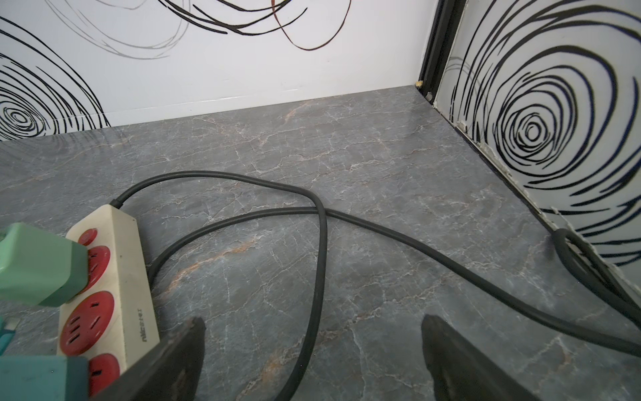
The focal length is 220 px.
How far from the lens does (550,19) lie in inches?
9.48

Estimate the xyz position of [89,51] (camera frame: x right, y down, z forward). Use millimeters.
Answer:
(-362, -222, 361)

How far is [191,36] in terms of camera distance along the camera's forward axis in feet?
1.185

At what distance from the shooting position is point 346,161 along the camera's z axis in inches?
11.43

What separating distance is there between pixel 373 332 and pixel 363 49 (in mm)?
412

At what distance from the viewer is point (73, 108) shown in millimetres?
412

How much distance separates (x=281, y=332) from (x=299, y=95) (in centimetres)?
38.7

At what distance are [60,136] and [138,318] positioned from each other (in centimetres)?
43.1

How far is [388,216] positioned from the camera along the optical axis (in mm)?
230

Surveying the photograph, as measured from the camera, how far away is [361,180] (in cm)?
26.6

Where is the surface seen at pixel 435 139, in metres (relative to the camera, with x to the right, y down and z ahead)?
(0.166, -0.076, 0.304)

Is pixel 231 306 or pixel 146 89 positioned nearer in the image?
pixel 231 306

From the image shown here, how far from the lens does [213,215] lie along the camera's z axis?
24.8 centimetres

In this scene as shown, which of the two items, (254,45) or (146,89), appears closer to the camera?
(254,45)

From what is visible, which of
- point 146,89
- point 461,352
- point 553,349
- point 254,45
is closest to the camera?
point 461,352

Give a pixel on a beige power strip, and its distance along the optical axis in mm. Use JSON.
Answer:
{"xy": [114, 277], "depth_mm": 166}

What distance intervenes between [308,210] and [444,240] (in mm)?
133

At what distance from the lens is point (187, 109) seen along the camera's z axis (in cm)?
42.9
